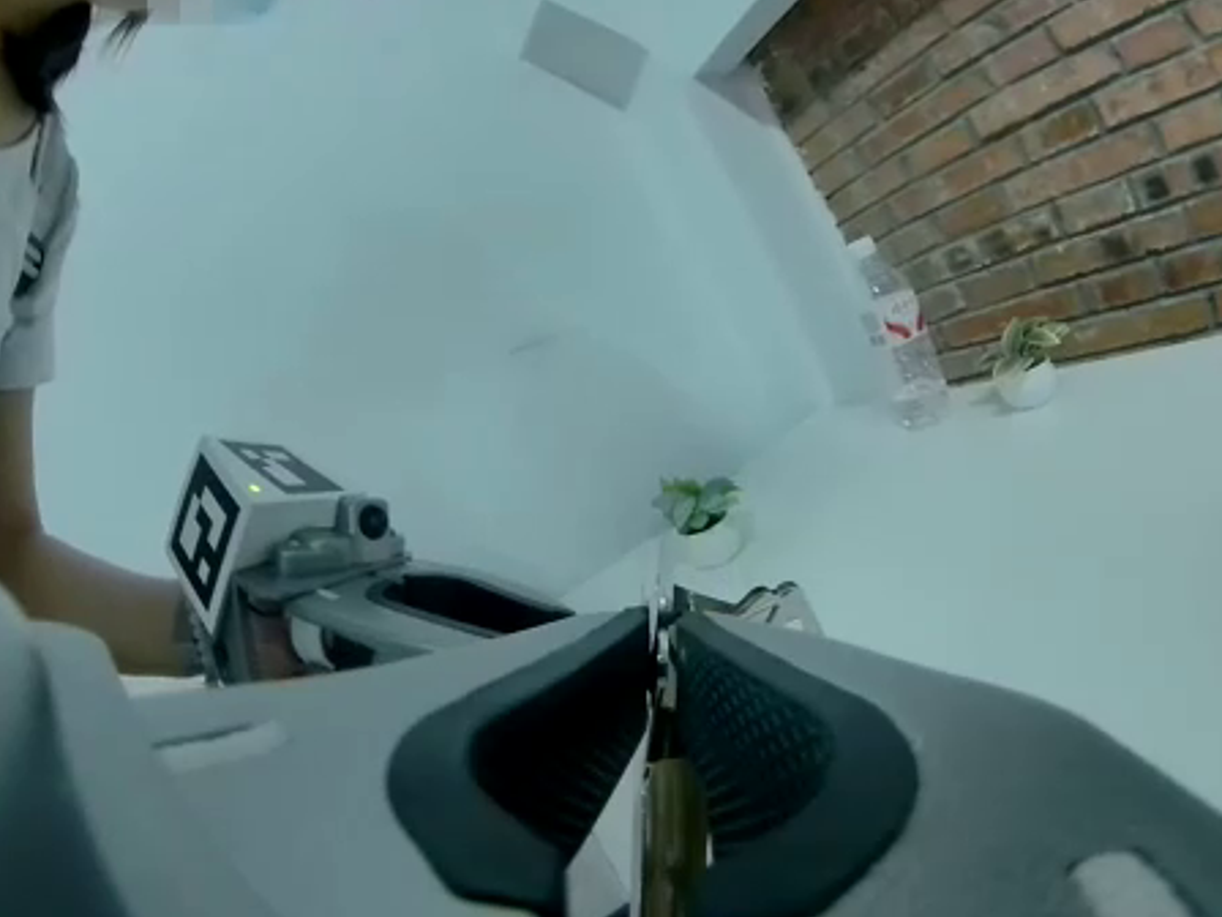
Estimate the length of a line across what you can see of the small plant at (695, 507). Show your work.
Physical size ≈ 7.0 cm
Opposite edges: (658, 507), (732, 507)
Size in pixels = 732 - 658 = 74 px
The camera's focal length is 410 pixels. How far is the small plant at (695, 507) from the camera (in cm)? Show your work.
Depth = focal length · physical size / size in pixels = 410 · 7.0 / 74 = 38.8 cm
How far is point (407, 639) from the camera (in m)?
0.120
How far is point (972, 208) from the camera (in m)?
0.506
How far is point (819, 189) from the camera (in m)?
0.696
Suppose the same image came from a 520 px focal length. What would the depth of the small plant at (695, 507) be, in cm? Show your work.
Depth = focal length · physical size / size in pixels = 520 · 7.0 / 74 = 49.2 cm
